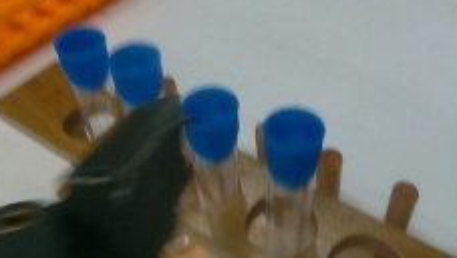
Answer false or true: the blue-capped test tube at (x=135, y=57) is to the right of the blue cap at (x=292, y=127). false
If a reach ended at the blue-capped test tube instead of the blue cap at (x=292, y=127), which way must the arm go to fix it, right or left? right
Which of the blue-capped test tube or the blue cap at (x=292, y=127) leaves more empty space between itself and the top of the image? the blue cap
